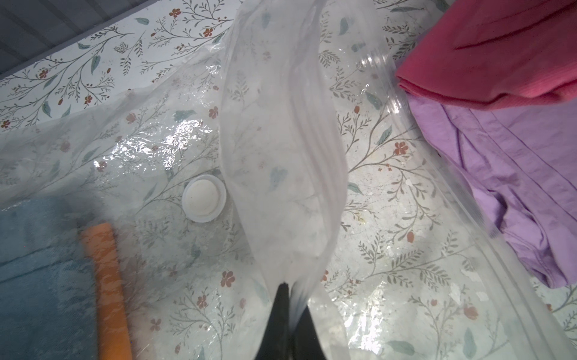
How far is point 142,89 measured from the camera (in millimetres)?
301

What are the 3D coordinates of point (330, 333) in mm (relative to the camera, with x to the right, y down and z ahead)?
(42, 142, 199)

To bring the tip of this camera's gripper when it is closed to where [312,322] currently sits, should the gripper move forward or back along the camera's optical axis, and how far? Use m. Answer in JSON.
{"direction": "back", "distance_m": 0.024}

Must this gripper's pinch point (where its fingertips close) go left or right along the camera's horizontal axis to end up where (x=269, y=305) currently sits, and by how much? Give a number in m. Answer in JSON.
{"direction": "left", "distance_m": 0.020}

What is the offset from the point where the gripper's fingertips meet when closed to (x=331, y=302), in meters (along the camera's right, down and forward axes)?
(0.045, 0.068, 0.113)

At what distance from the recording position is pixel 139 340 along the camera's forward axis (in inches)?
8.77

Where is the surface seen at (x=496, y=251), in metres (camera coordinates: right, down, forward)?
(0.207, 0.067, 0.201)

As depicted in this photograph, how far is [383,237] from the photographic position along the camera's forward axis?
21.7cm

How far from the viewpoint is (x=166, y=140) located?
27.6cm

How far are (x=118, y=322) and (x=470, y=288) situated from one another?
0.361m

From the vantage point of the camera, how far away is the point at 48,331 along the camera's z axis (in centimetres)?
18.5

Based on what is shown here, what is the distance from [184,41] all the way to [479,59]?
0.366m

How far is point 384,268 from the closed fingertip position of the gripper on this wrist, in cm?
15.6

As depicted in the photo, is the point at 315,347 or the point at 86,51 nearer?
the point at 315,347

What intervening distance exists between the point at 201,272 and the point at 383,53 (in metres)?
0.341

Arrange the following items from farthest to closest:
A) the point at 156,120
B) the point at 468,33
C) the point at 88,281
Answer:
the point at 156,120 > the point at 88,281 > the point at 468,33

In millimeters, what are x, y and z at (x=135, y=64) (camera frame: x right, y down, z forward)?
(-238, -168, 313)

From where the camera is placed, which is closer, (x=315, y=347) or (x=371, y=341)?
(x=315, y=347)

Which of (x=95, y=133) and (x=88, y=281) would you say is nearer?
(x=88, y=281)

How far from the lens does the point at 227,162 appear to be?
0.838 feet

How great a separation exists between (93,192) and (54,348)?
164 mm

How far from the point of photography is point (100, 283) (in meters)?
0.218

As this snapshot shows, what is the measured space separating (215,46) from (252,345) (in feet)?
1.207

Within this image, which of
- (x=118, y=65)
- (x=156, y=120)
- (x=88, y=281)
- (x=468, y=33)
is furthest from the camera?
(x=118, y=65)

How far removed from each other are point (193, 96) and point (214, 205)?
0.502 feet

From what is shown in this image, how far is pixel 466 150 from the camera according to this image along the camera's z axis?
196 millimetres

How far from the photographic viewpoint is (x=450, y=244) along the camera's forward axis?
207 mm
